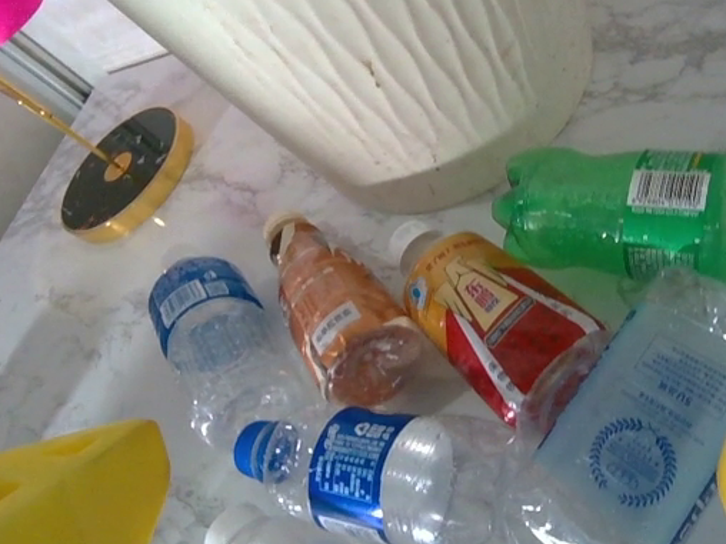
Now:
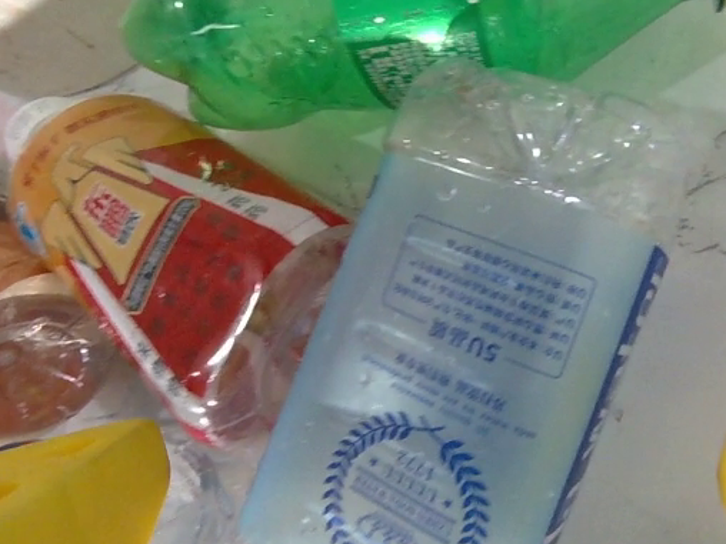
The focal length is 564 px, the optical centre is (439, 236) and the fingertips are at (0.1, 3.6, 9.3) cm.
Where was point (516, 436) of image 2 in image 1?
[694, 442]
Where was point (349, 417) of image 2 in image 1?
[609, 417]
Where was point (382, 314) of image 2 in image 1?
[634, 373]
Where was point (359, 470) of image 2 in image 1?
[612, 441]
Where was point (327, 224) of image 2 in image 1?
[599, 327]
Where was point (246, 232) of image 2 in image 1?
[561, 321]
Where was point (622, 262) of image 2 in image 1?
out of view
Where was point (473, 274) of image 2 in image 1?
[684, 365]
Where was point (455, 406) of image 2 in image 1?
[666, 421]
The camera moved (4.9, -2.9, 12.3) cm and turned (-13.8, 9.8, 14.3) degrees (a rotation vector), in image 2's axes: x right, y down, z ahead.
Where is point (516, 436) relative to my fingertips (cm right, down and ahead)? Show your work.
Match in image 1: (694, 442)
Lens distortion: small
Corrected for the turn = (694, 442) rotated by (13.8, -9.8, -14.3) degrees = (600, 241)
Disparity in y = 241 - 436 = -195 px
Pixels from centre = 241 - 236 = 5 px
Depth = (focal length * move down - pixels from centre * move ahead) / disparity = (564 * (-2.9) - 5 * 12.3) / (-195) = (-1635.6 - 61.5) / (-195) = -1697.1 / (-195) = 8.7 cm
Right of the camera = (x - centre x) * depth / focal length = (516 - 439) * 8.7 / 564 = 1.2 cm
Down from the camera = (y - centre y) * depth / focal length = (436 - 236) * 8.7 / 564 = 3.1 cm
Offset = (right, down, depth) - fingertips = (1.2, 3.1, 8.7) - (0.1, 3.6, 9.3) = (1.1, -0.5, -0.6) cm
Would closing now pinch that exact spot? yes
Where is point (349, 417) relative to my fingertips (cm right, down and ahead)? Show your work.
Match in image 1: (609, 417)
Lens distortion: small
Corrected for the turn = (609, 417) rotated by (13.8, -9.8, -14.3) degrees = (524, 240)
Disparity in y = 240 - 417 = -177 px
Pixels from centre = 240 - 236 = 4 px
Depth = (focal length * move down - pixels from centre * move ahead) / disparity = (564 * (-2.9) - 4 * 12.3) / (-177) = (-1635.6 - 49.2) / (-177) = -1684.8 / (-177) = 9.5 cm
Right of the camera = (x - centre x) * depth / focal length = (349 - 439) * 9.5 / 564 = -1.5 cm
Down from the camera = (y - centre y) * depth / focal length = (417 - 236) * 9.5 / 564 = 3.0 cm
Offset = (right, down, depth) - fingertips = (-1.5, 3.0, 9.5) - (0.1, 3.6, 9.3) = (-1.6, -0.6, 0.2) cm
Would closing now pinch that exact spot? yes
